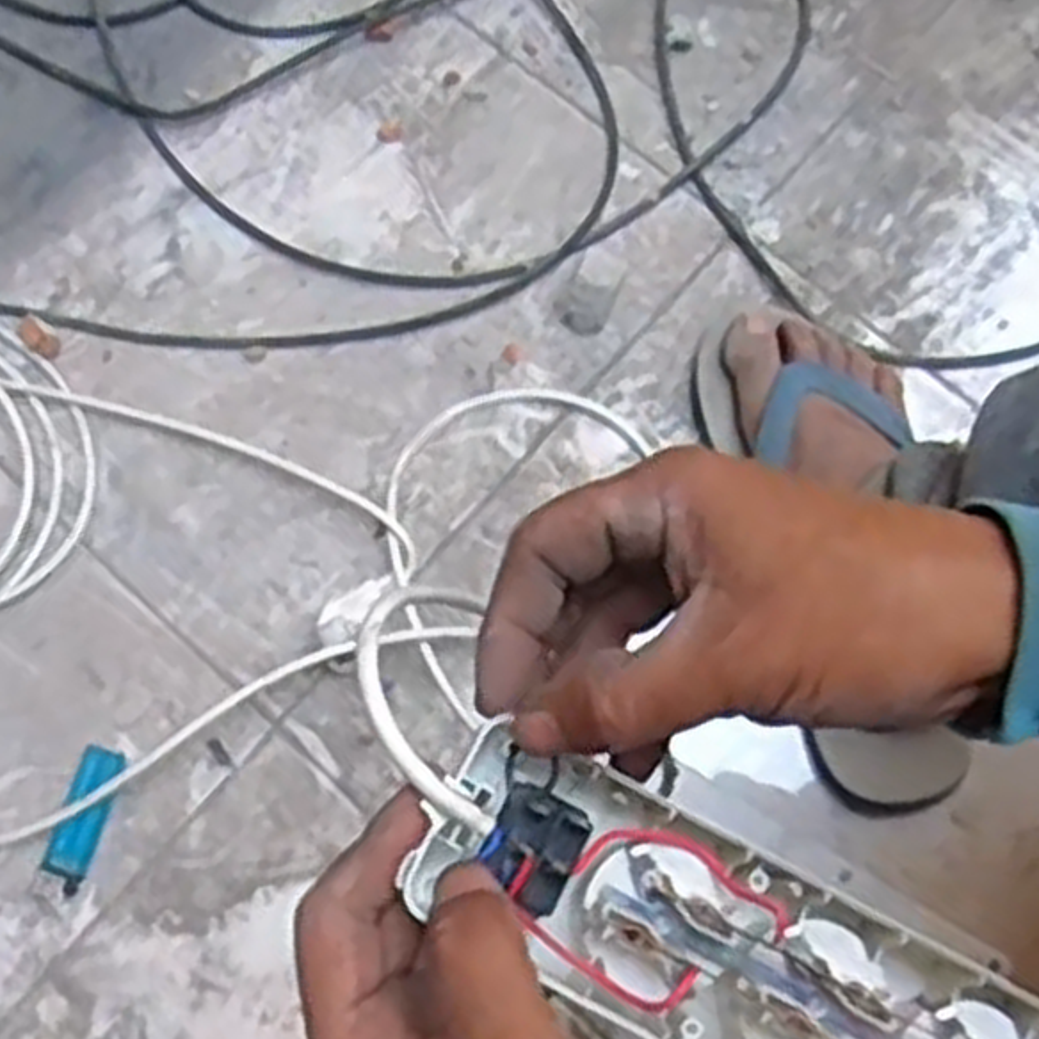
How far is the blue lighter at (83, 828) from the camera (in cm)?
71.7
